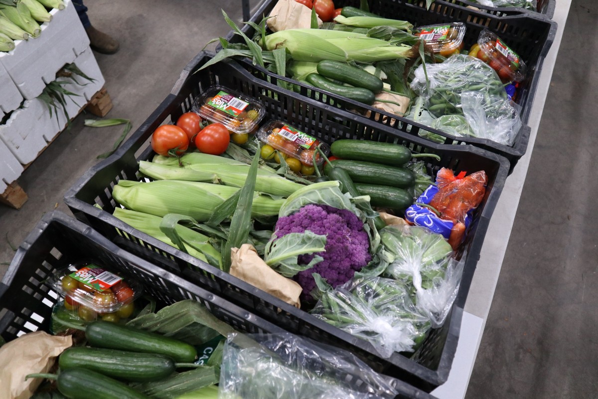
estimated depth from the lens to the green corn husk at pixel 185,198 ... 32in
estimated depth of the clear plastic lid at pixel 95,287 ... 29in
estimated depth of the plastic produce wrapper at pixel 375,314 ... 27in
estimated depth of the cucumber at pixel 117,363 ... 27in
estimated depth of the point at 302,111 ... 37in
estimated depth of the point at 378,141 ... 35in
